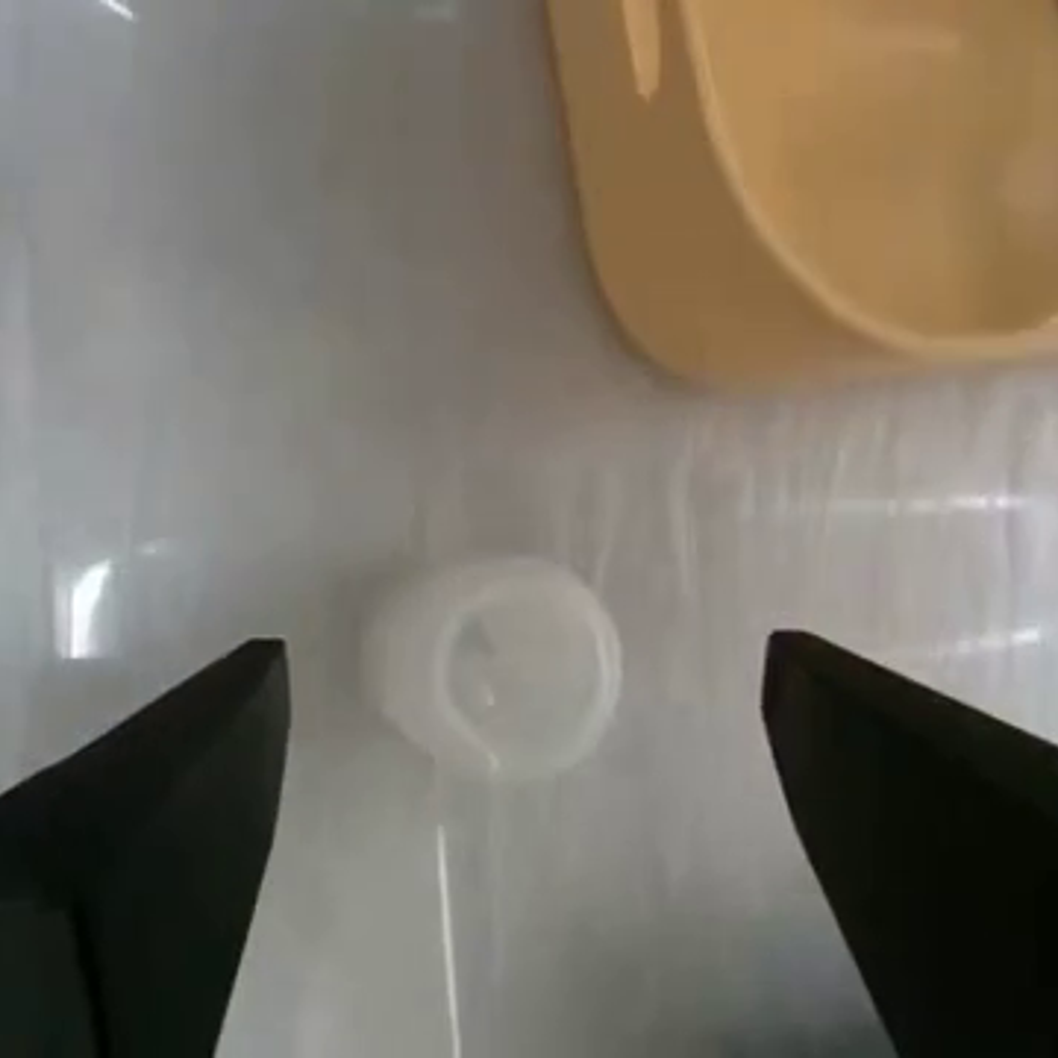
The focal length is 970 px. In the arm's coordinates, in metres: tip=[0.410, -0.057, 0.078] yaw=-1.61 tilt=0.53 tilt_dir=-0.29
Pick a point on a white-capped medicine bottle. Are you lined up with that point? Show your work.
White-capped medicine bottle: pixel (495, 668)
Where the gripper would land: (449, 684)
Offset right in the picture ≈ 0.009 m
Offset up in the picture ≈ 0.003 m
Picture right, in the arm's axes = (cos(yaw), sin(yaw)) = (cos(-1.61), sin(-1.61)) = (-0.039, -0.999)
Picture up, in the arm's axes = (-sin(yaw), cos(yaw)) = (0.999, -0.039)
Move = offset right * picture right + offset up * picture up = 0.009 * (-0.039, -0.999) + 0.003 * (0.999, -0.039) = (0.003, -0.009) m
Target = tip + move = (0.410, -0.057) + (0.003, -0.009) = (0.413, -0.066) m
Length of the move = sqrt(0.003^2 + (-0.009)^2) = 0.009 m
Lined up (within 0.02 m)? 0.009 < 0.02, so yes
